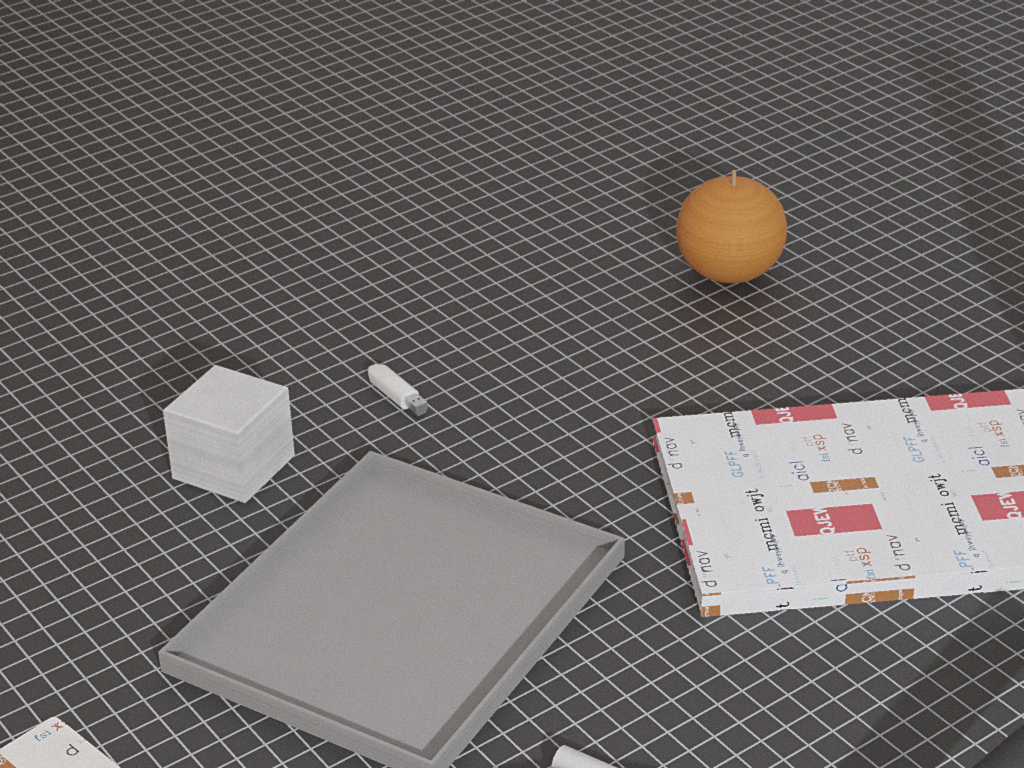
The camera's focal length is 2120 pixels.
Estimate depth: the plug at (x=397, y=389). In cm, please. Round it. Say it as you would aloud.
One hundred twenty-four centimetres
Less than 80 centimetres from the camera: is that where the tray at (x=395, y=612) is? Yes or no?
No
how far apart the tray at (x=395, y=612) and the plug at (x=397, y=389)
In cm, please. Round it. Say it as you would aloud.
Nineteen centimetres
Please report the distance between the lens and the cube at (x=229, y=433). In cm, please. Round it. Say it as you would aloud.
One hundred fifteen centimetres
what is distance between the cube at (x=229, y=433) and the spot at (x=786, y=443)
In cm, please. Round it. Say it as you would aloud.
Thirty-one centimetres
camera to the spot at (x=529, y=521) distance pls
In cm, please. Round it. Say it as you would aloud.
One hundred fifteen centimetres
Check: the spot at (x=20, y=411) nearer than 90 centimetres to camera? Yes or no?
No
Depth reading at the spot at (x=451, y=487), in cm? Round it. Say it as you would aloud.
One hundred sixteen centimetres
